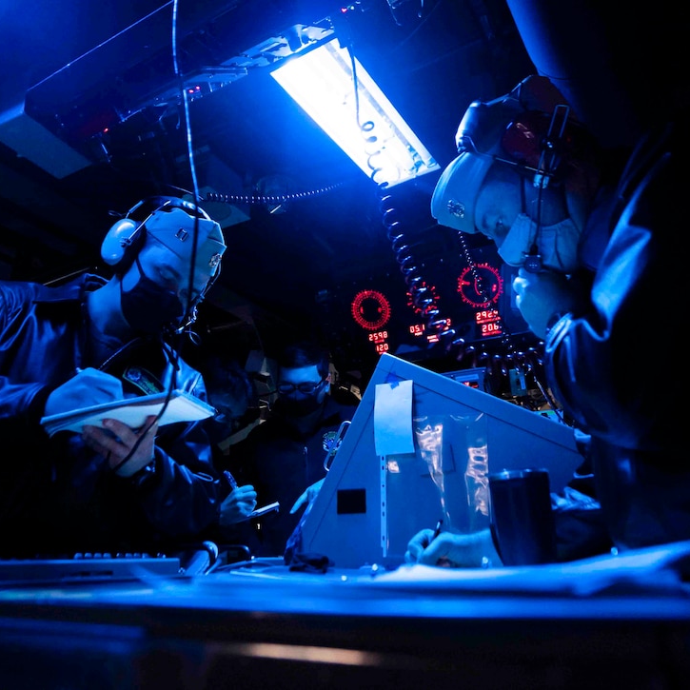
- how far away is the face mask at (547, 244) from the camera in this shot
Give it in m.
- 1.00 meters
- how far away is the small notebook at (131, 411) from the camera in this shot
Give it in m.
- 1.03 meters
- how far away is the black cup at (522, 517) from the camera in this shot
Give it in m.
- 0.75 meters
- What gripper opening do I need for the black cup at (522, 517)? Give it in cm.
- 7 centimeters
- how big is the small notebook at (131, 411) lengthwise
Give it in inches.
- 12 inches
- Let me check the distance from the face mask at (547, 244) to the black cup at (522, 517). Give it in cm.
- 47 centimeters
